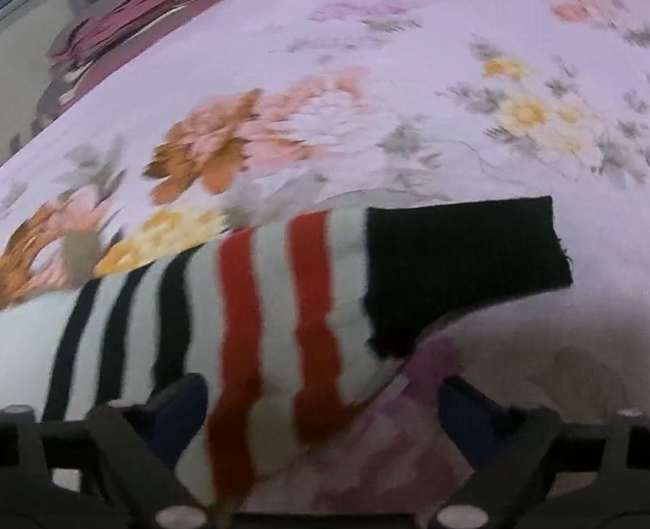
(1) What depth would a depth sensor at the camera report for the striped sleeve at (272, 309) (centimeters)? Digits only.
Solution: 19.7
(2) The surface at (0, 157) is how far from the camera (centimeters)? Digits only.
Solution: 140.9
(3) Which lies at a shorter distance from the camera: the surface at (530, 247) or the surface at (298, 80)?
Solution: surface at (530, 247)
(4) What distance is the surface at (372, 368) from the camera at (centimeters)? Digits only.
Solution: 16.4
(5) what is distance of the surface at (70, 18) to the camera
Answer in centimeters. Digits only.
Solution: 147.6
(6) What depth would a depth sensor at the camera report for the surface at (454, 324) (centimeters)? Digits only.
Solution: 17.6
